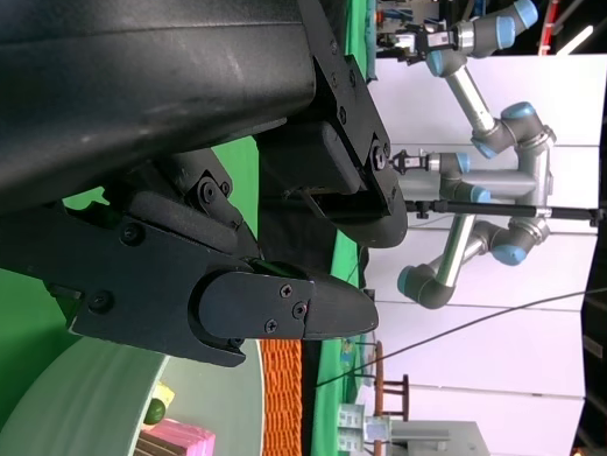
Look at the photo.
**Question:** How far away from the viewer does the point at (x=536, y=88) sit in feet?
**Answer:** 6.5 ft

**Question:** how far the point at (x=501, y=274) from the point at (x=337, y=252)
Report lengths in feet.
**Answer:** 4.8 ft

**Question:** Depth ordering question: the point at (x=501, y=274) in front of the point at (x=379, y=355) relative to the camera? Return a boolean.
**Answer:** False

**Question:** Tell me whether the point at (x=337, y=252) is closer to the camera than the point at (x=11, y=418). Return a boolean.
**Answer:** False

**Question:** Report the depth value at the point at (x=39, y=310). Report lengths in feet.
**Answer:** 0.8 ft

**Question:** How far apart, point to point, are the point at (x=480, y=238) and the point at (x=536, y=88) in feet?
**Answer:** 2.5 ft

